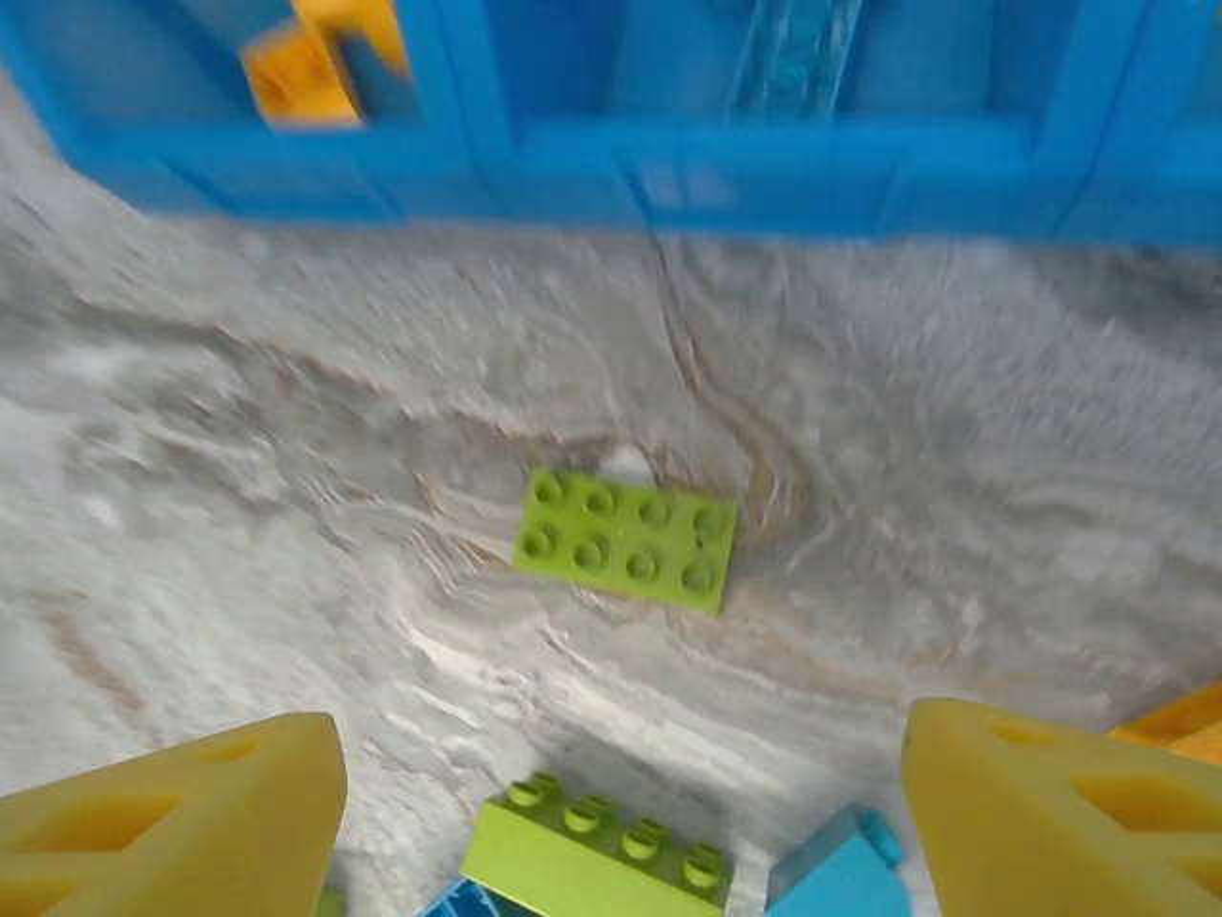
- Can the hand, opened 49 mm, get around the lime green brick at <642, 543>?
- Yes
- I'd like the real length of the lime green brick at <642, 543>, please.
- 63 mm
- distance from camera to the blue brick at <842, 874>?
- 165 mm
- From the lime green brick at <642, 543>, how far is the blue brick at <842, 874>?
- 95 mm
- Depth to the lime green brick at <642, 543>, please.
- 216 mm
